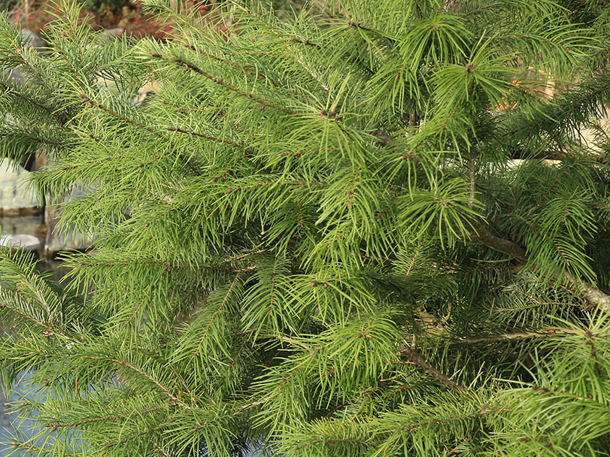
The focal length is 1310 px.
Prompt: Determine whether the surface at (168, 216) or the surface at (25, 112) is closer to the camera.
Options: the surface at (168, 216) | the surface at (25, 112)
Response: the surface at (168, 216)

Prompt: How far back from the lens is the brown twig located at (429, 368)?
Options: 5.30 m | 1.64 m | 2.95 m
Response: 1.64 m

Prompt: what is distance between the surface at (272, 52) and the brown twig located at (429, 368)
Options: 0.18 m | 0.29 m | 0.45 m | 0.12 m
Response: 0.45 m

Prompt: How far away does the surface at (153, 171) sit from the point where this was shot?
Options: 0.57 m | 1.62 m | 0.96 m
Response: 1.62 m

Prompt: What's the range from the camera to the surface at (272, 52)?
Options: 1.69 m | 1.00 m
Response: 1.69 m

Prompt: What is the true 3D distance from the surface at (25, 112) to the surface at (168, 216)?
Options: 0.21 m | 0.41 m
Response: 0.41 m

